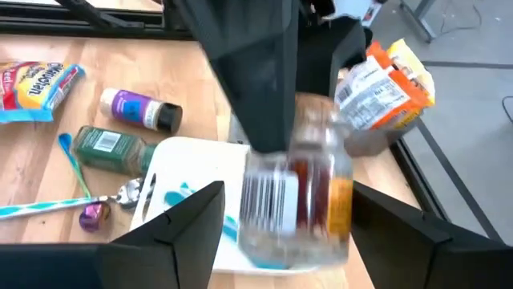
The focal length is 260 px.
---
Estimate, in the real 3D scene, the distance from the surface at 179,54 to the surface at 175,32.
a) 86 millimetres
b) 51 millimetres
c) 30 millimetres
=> b)
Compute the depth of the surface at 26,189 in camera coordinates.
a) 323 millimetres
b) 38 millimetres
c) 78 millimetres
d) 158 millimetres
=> a)
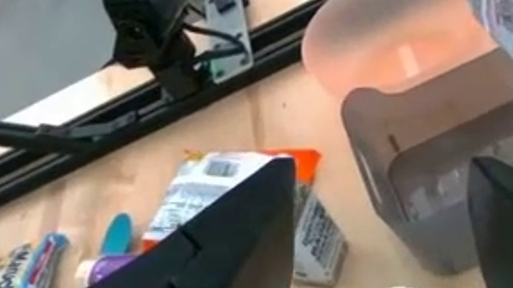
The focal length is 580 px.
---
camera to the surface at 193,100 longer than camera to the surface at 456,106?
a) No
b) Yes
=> b)
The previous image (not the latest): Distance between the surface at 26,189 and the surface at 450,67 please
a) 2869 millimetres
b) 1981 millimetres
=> a)
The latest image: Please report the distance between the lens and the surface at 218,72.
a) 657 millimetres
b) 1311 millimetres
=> a)
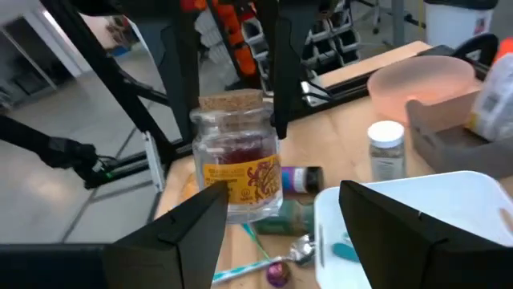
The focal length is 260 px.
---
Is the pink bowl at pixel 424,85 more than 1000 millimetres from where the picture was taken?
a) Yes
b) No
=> b)
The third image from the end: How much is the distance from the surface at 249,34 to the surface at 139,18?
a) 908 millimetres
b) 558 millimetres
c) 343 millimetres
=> b)
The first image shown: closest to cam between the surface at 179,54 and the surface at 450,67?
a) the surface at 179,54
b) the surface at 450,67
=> a)
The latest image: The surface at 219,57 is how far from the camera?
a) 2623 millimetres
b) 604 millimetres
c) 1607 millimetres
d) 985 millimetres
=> a)
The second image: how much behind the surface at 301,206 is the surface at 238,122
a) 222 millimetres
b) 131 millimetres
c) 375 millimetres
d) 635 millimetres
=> a)
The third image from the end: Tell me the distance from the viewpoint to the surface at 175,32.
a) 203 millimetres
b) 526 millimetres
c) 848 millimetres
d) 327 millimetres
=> b)
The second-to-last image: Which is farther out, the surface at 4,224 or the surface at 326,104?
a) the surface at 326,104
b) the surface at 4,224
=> b)
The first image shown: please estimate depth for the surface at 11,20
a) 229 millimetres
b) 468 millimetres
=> b)
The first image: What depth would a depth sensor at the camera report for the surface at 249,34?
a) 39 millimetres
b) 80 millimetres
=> b)
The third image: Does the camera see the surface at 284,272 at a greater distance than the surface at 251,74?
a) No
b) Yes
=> a)
